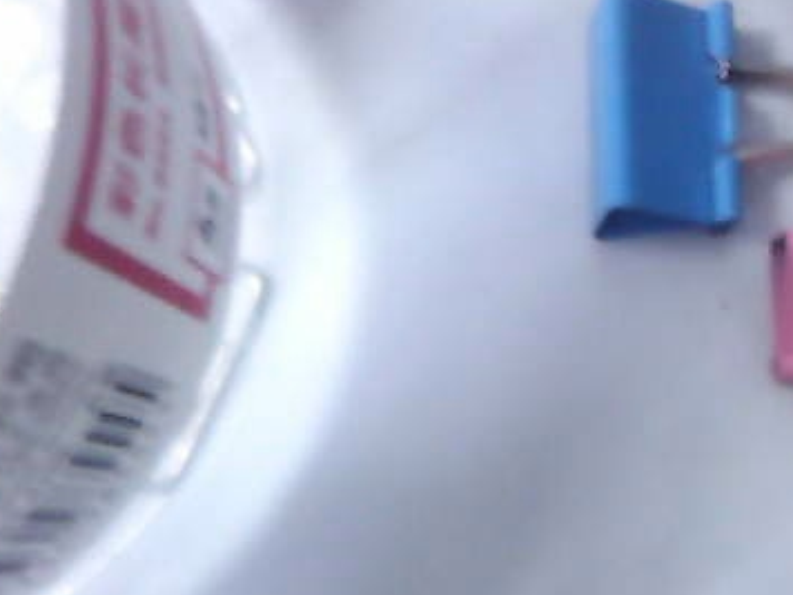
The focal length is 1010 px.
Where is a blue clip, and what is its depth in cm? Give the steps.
Position in the image: (667, 112)
Edges: (594, 109), (736, 105)
Span in pixels = √((736 − 594)² + (109 − 105)²) = 142 px
Actual span ≈ 1.6 cm
Distance from the camera = focal length × actual span / span in pixels = 1010 × 1.6 / 142 = 11.4 cm
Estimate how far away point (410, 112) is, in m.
0.119
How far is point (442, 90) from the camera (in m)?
0.119
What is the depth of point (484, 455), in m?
0.112
